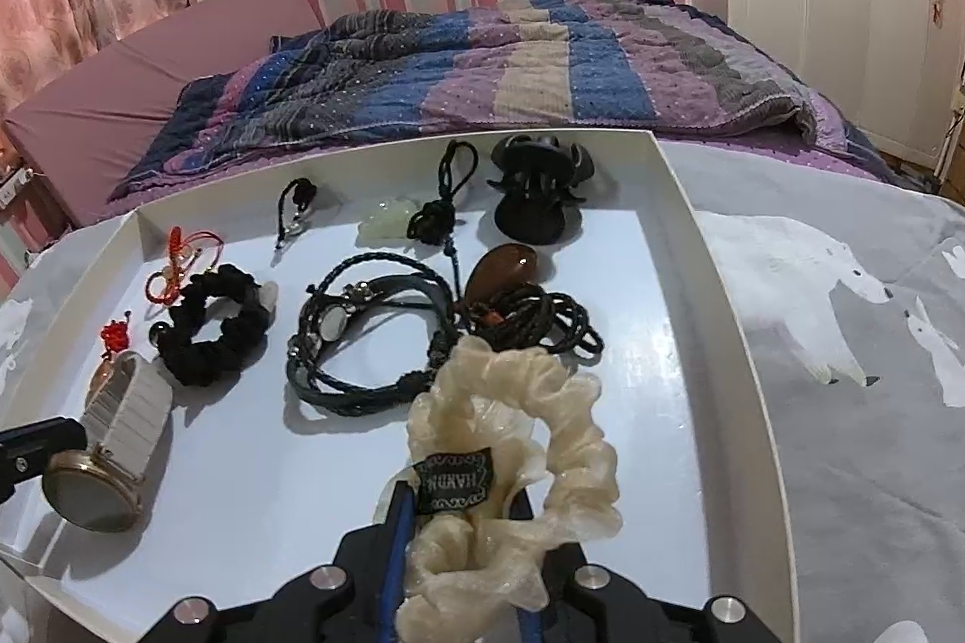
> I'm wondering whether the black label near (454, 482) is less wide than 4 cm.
yes
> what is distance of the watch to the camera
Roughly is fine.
12 cm
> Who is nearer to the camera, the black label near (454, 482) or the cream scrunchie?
the cream scrunchie
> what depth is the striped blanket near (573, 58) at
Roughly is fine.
95 cm
